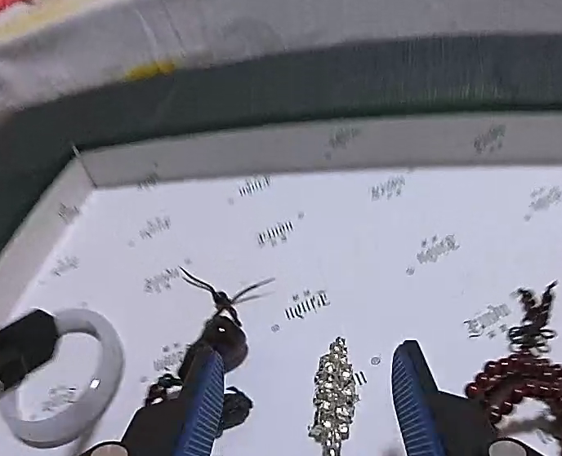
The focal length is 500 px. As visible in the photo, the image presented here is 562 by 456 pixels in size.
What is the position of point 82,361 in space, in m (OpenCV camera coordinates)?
(-0.091, 0.060, 0.210)

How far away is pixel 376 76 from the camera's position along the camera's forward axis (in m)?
0.36

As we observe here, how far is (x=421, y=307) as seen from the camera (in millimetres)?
184

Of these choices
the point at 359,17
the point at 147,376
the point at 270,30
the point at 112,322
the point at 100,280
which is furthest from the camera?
the point at 270,30

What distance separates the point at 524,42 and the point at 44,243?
1.252 feet

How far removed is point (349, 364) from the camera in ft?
0.57

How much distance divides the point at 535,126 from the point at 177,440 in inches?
8.12

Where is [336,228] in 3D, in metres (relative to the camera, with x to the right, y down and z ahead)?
(0.026, 0.000, 0.228)

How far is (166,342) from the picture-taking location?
0.21 metres

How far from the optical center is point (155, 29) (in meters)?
0.51

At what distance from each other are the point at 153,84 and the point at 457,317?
0.41 m

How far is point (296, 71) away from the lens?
406 millimetres

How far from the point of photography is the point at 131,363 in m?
0.20

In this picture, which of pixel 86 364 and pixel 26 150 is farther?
pixel 26 150

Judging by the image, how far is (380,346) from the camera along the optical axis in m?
0.18

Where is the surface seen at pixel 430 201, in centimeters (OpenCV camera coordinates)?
(6.9, -1.2, 22.3)

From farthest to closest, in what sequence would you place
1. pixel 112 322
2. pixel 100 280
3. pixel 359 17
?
pixel 359 17 > pixel 100 280 > pixel 112 322

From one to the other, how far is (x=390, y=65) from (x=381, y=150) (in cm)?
15.7

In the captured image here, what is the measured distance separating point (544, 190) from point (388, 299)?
9.3cm

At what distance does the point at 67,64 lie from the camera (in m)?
0.57

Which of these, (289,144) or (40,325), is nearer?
(40,325)

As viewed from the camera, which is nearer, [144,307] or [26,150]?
[144,307]

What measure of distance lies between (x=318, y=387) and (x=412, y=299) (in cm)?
5.0
